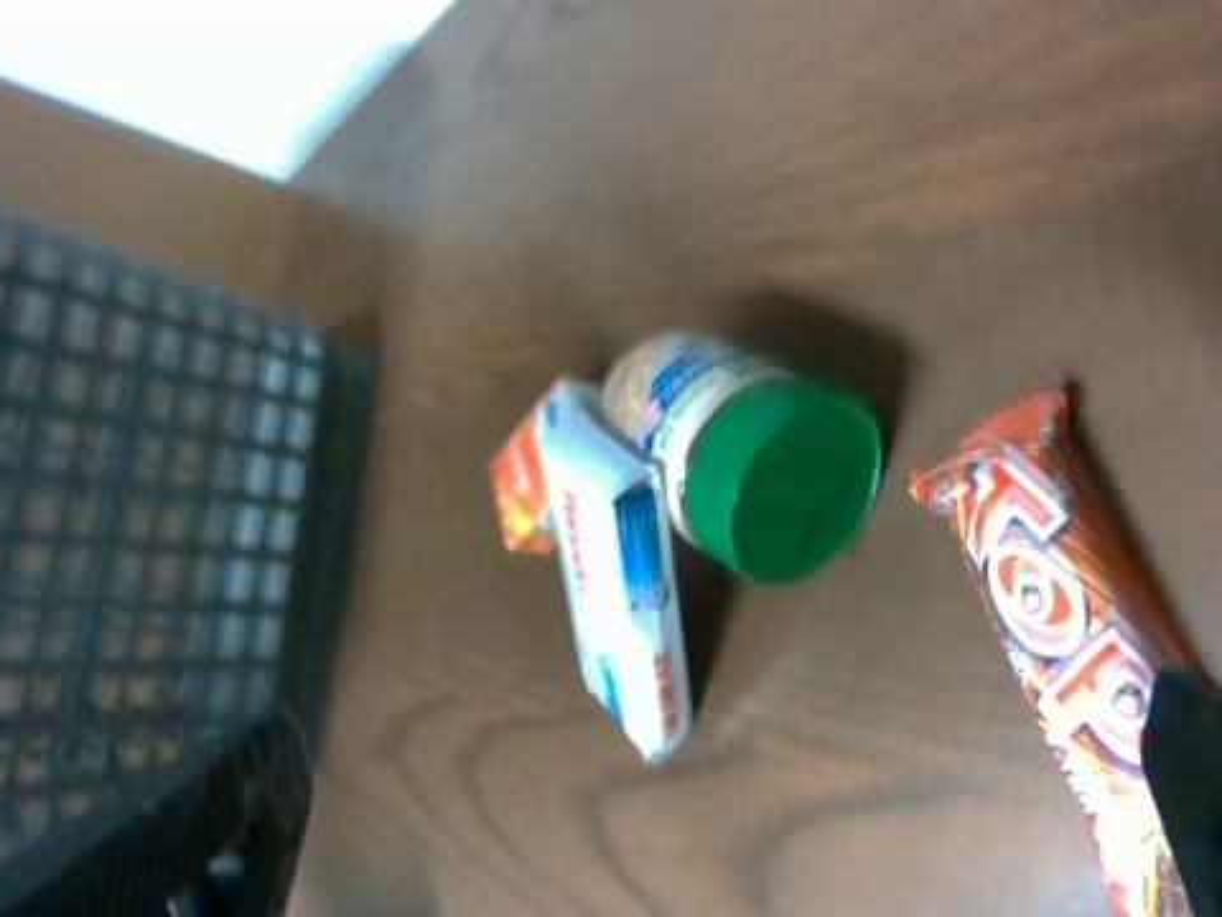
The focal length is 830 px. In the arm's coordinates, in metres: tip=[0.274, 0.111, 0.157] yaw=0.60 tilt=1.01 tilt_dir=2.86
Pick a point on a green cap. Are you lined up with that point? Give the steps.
Green cap: at (782, 472)
Where the gripper would land if lowered vertically: (1168, 727)
Offset right in the image ≈ -0.083 m
Offset up in the image ≈ 0.073 m
Image right, in the arm's axes = (cos(yaw), sin(yaw)) = (cos(0.60), sin(0.60)) = (0.825, 0.565)
Image up, in the arm's axes = (-sin(yaw), cos(yaw)) = (-0.565, 0.825)
Move = offset right × image right + offset up × image up = -0.083 × (0.825, 0.565) + 0.073 × (-0.565, 0.825) = (-0.110, 0.013) m
Goal = tip + move = (0.274, 0.111) + (-0.110, 0.013) = (0.164, 0.124) m
Distance to move = √((-0.110)² + 0.013²) = 0.111 m
Lined up (within 0.02 m)? 0.111 ≥ 0.02, so no
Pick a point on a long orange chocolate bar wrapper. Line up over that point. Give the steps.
Long orange chocolate bar wrapper: at (1078, 612)
Where the gripper would land if lowered vertically: (1168, 727)
Offset right in the image ≈ -0.011 m
Offset up in the image ≈ 0.028 m
Image right, in the arm's axes = (cos(yaw), sin(yaw)) = (cos(0.60), sin(0.60)) = (0.825, 0.565)
Image up, in the arm's axes = (-sin(yaw), cos(yaw)) = (-0.565, 0.825)
Move = offset right × image right + offset up × image up = -0.011 × (0.825, 0.565) + 0.028 × (-0.565, 0.825) = (-0.025, 0.017) m
Goal = tip + move = (0.274, 0.111) + (-0.025, 0.017) = (0.249, 0.128) m
Distance to move = √((-0.025)² + 0.017²) = 0.030 m
Lined up already (within 0.02 m)? 0.030 ≥ 0.02, so no
